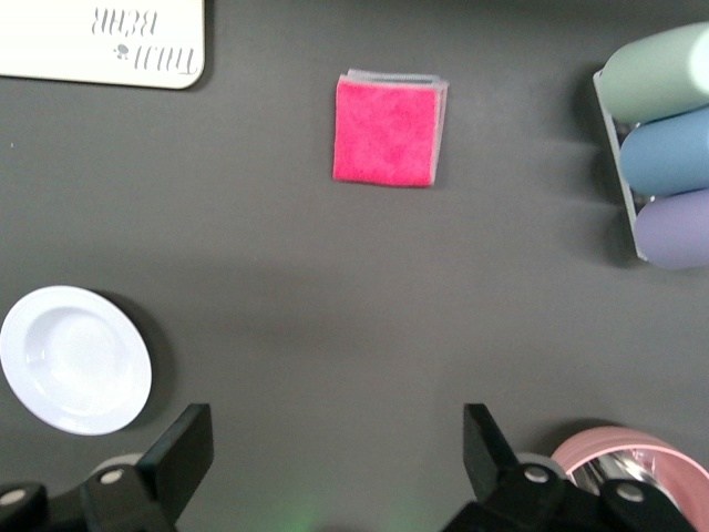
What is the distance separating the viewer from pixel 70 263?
58.7cm

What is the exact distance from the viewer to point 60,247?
1.915 feet

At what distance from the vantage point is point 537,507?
94 mm

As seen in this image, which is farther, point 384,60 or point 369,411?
point 369,411

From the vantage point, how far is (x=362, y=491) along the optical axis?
24.34 inches

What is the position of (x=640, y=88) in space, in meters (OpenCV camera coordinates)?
(0.253, -0.160, 0.379)

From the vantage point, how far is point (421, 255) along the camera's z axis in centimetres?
53.2

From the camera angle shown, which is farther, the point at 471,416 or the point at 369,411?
the point at 369,411

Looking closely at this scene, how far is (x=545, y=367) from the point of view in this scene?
1.797 feet

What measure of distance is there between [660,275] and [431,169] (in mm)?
304

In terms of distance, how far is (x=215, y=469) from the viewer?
25.06 inches

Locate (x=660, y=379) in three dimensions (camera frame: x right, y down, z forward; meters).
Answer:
(0.382, 0.142, 0.536)

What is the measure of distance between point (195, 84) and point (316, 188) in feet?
0.629

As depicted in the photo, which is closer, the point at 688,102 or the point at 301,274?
the point at 688,102

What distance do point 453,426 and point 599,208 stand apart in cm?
33.3

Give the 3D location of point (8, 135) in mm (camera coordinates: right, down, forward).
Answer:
(-457, -172, 555)

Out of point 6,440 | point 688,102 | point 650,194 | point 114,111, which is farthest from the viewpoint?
point 6,440

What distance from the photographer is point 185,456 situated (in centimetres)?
13.0

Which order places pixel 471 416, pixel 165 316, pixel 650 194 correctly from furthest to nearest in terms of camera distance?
pixel 165 316
pixel 650 194
pixel 471 416

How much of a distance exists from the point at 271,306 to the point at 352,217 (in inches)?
6.32

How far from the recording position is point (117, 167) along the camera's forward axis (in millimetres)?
549

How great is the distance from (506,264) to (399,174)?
171mm

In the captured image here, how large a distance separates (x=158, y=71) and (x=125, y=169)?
129mm
